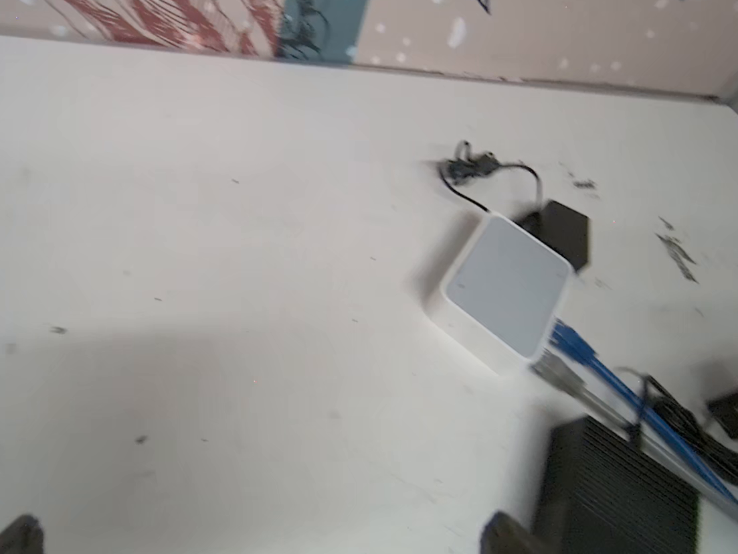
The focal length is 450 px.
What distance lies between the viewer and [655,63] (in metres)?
0.670

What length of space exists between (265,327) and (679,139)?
556mm

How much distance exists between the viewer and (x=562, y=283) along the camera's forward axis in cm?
35.4

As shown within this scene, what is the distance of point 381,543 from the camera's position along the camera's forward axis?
0.229m

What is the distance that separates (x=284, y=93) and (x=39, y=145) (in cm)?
21.0

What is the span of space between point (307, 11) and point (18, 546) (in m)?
0.473

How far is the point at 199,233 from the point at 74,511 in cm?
16.6

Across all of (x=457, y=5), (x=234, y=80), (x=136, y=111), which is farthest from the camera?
(x=457, y=5)

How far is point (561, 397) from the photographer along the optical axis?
0.327 m

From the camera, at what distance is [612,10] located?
586 millimetres

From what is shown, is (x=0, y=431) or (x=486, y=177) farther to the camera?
(x=486, y=177)

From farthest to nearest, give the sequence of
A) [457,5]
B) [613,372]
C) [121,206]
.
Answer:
[457,5], [613,372], [121,206]

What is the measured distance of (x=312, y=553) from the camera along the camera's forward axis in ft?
0.699

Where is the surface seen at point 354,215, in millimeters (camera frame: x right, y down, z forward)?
(-14, -44, 347)

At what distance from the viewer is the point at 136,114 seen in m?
0.318

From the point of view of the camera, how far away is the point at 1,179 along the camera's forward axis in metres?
0.243

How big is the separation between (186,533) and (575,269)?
307 mm

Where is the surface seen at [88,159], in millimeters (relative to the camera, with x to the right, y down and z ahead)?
(-195, -78, 279)

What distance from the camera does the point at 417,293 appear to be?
32.8 centimetres

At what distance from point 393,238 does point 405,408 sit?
0.404 ft

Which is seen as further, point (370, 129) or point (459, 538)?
point (370, 129)

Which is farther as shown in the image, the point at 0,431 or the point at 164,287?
the point at 164,287

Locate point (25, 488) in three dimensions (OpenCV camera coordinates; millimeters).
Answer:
(-153, 89, 173)
